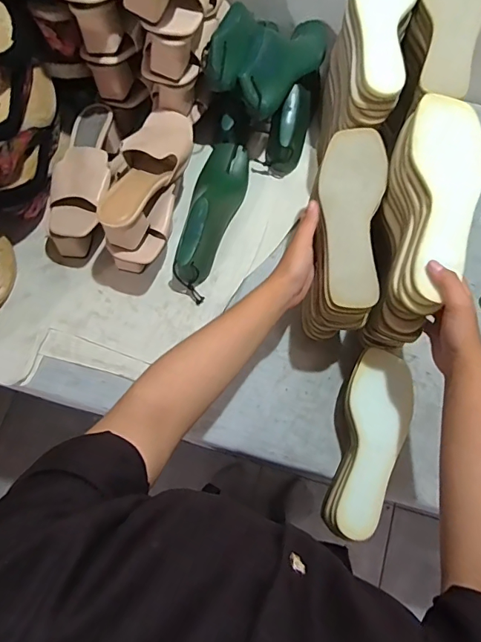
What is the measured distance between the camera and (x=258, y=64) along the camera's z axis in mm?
647

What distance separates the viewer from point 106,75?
0.679 metres

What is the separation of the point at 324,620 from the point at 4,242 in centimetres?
66.7

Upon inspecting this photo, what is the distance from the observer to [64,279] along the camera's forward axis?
716 mm

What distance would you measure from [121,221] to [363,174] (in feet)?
1.039

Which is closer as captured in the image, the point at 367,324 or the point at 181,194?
the point at 367,324

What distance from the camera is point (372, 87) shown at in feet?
1.788

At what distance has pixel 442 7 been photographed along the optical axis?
57.2 centimetres

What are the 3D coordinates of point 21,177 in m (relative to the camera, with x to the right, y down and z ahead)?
(-0.331, -0.217, 0.676)

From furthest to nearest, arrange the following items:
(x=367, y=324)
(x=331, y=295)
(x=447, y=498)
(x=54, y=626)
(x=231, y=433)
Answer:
(x=231, y=433) > (x=367, y=324) > (x=331, y=295) > (x=447, y=498) > (x=54, y=626)

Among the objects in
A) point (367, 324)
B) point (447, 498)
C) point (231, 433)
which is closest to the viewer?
point (447, 498)

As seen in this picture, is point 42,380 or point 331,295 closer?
point 331,295

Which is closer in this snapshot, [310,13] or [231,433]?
[231,433]

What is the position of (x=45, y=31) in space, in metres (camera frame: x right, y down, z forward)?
(-0.280, -0.415, 0.641)

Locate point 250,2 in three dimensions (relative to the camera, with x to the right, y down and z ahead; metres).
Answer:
(0.017, -0.545, 0.766)

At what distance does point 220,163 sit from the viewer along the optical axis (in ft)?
2.373

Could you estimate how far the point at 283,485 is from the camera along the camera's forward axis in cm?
128.2

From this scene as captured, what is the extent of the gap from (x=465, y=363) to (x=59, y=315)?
1.850ft

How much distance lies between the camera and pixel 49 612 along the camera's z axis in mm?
209

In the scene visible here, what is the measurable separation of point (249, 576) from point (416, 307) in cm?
32.2

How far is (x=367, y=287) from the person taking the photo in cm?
51.5

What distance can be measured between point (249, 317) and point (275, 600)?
28.7 centimetres

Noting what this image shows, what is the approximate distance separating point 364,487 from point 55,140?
716mm
